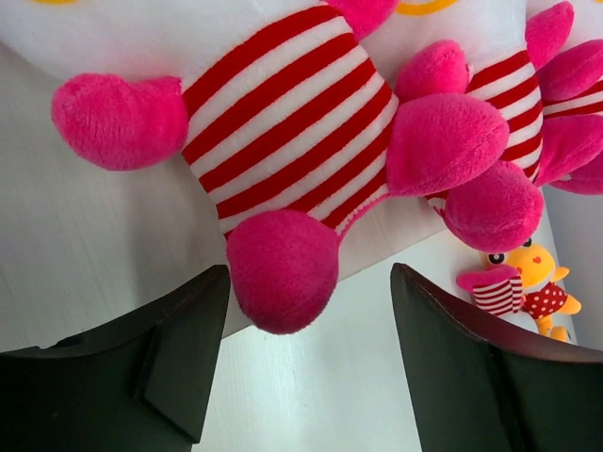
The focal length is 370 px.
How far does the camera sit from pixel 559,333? 68.1 cm
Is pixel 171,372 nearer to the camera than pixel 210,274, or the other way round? Pixel 171,372
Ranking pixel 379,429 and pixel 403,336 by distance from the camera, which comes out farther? Pixel 379,429
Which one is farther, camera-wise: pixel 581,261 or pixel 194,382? Pixel 581,261
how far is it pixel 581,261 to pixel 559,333 26.5 cm
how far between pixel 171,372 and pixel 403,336 7.9 cm
